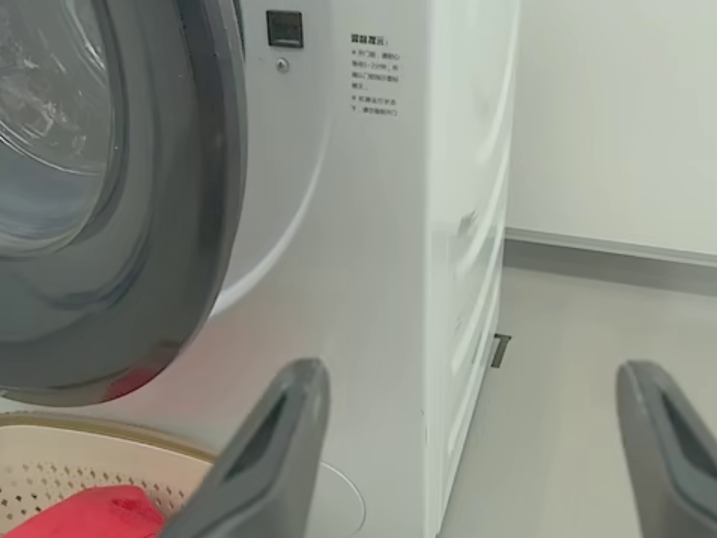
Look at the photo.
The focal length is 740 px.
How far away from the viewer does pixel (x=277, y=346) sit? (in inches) 21.8 in
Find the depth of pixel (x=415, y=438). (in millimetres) 562 mm
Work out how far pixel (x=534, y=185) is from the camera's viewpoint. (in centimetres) 111.9 cm
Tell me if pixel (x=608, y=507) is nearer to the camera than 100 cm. yes
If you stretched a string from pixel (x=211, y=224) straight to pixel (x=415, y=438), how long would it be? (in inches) 9.8 in
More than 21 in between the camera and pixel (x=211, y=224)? no
